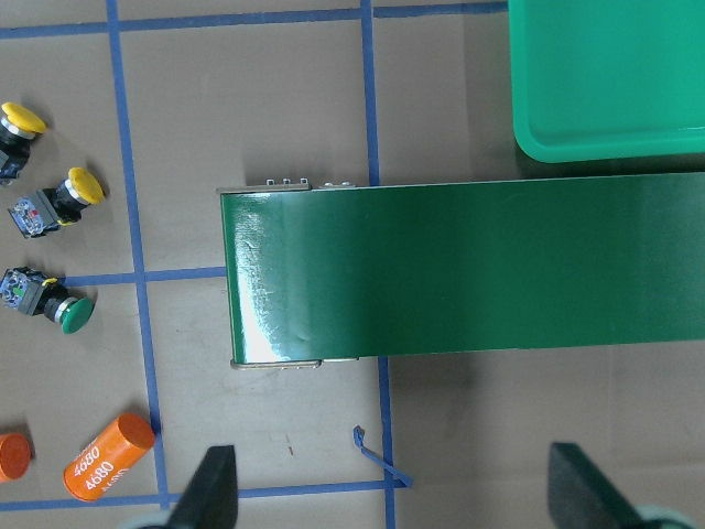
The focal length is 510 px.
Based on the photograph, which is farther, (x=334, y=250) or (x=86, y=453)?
(x=86, y=453)

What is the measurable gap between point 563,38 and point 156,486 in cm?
61.2

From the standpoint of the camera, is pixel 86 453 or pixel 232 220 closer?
pixel 232 220

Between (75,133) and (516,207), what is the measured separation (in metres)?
0.420

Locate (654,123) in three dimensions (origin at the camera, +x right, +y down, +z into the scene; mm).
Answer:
(291, -137, 496)

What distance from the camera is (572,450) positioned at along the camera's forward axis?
0.138 metres

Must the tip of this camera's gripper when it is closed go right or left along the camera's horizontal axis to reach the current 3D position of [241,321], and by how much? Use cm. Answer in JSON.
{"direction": "left", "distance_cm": 11.2}

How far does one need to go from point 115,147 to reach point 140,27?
11.6 cm

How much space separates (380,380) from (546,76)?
0.343 meters

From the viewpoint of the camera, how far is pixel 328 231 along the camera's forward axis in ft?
1.426

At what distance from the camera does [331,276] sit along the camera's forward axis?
439mm

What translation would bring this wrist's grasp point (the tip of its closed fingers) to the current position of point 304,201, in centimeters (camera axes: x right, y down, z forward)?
(-5.6, -11.2, 27.1)

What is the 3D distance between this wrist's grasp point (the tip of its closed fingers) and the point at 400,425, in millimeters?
391

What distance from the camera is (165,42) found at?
0.483 m

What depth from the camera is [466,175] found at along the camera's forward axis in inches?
19.85

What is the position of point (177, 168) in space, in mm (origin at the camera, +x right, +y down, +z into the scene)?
(-175, -94, 498)

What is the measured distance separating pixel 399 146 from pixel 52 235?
35.4 centimetres

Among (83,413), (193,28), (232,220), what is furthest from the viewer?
(83,413)

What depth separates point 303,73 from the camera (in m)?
0.489

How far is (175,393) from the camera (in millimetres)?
527

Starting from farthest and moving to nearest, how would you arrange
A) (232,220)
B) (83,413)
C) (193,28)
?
(83,413) > (193,28) > (232,220)

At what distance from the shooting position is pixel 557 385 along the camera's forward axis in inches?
20.96

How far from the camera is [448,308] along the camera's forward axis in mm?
444

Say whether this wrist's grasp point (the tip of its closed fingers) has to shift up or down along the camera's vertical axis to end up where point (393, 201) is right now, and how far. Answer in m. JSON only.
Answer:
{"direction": "up", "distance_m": 0.112}

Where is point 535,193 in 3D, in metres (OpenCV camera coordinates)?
(0.152, -0.060, 0.434)

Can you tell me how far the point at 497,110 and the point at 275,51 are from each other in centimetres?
22.1
